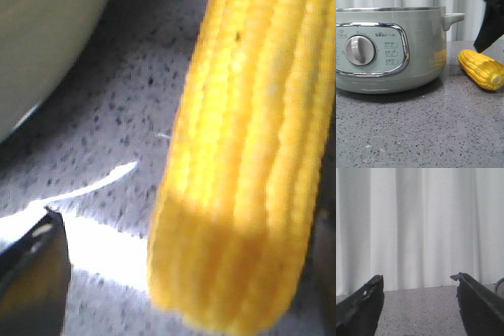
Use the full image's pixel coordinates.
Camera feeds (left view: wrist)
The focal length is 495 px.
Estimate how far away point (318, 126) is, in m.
0.150
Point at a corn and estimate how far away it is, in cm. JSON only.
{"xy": [258, 132], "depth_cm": 14.5}
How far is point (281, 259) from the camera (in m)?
0.143
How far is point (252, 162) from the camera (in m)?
0.144
